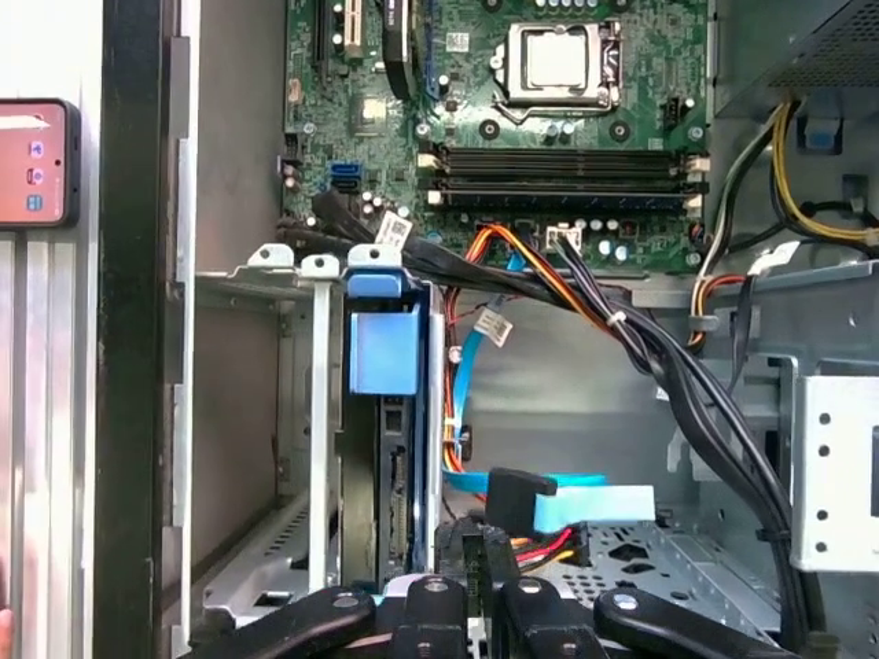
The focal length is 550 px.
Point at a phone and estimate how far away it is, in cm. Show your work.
Position in the image: (41, 129)
Endpoints: (40, 99), (40, 227)
Apparent size = 227 - 99 = 128 px
Actual size ≈ 7.7 cm
Depth = focal length * actual size / apparent size = 550 * 7.7 / 128 = 33.1 cm
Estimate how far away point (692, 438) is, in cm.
21.2
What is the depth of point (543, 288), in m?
0.26
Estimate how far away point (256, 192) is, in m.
0.28
